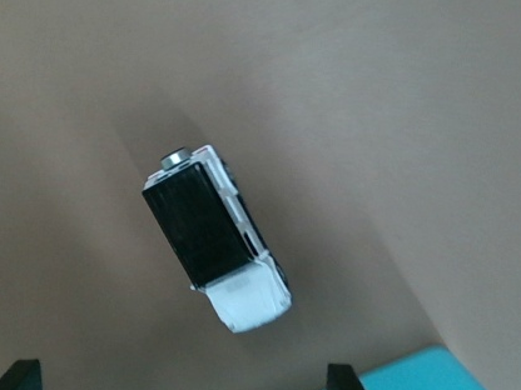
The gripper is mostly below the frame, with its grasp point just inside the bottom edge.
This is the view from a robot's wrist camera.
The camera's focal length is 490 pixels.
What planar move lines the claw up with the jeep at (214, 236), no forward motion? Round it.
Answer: Right: 0.01 meters, then up: 0.02 meters.
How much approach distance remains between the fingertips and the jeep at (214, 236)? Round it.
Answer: Approximately 0.13 meters.
